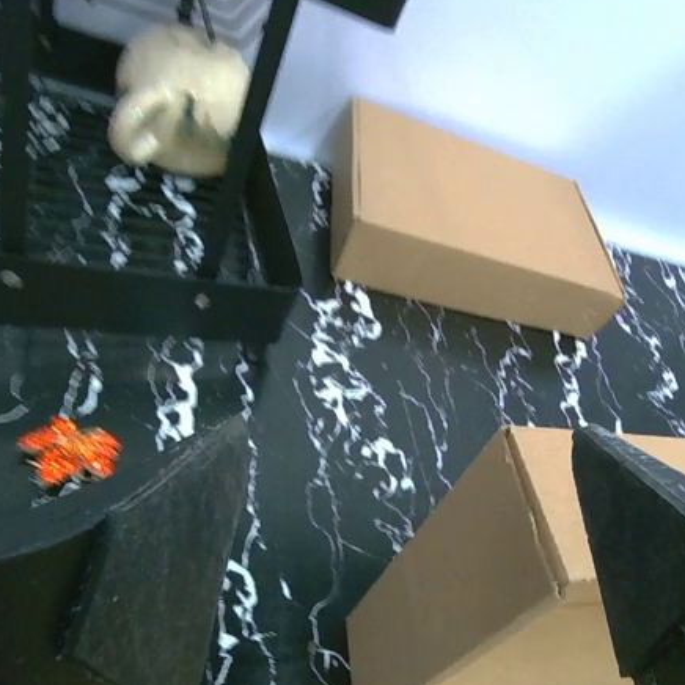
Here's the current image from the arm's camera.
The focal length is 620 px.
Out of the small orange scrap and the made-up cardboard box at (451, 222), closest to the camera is the small orange scrap.
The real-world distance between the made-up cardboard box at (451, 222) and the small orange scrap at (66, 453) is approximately 13.0 in.
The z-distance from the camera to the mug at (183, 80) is 17.1 in.
